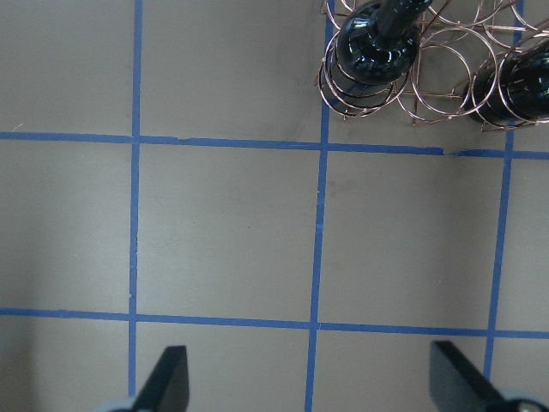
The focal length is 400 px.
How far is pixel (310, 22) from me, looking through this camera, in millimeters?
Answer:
499
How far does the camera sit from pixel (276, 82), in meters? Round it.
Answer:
0.51
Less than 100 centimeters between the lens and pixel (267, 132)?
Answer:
Yep.
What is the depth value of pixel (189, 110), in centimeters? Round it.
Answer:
51
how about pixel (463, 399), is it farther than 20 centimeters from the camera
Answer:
Nope.
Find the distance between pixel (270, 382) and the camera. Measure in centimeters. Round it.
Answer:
54
